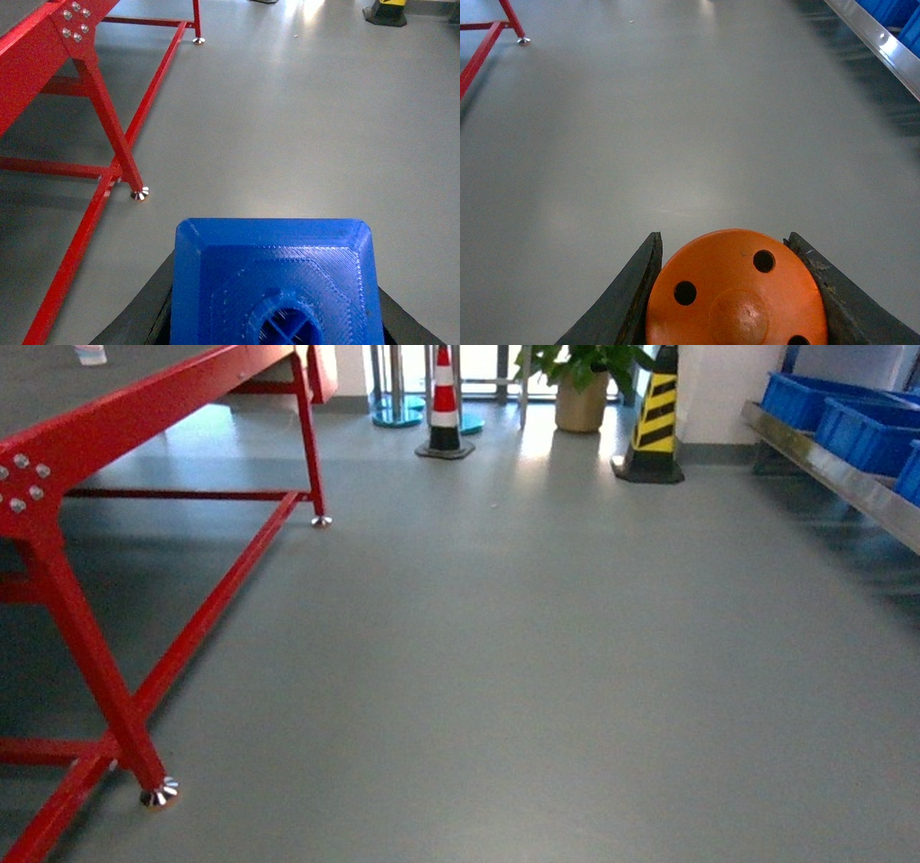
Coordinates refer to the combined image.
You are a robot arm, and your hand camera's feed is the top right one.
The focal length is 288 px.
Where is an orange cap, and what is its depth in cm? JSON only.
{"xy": [736, 294], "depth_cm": 7.2}
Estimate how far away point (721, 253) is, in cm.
7.8
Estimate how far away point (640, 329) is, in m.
0.075
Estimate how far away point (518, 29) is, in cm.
185.1
